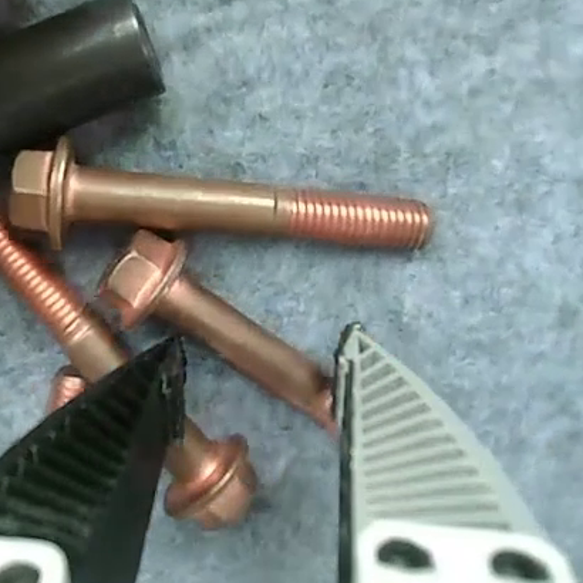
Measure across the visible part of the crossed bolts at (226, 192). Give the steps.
Real size ≈ 6.0 cm
Endpoints: (10, 194), (351, 192)
Apparent size = √((351 - 10)² + (194 - 192)²) = 341 px
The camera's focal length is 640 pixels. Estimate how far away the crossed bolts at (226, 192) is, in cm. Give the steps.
Depth = focal length × real size / apparent size = 640 × 6.0 / 341 = 11.3 cm
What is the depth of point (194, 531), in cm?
13.8
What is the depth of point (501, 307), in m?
0.13
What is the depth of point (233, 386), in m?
0.13
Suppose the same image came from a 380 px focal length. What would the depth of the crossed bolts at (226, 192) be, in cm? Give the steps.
Depth = focal length × real size / apparent size = 380 × 6.0 / 341 = 6.7 cm
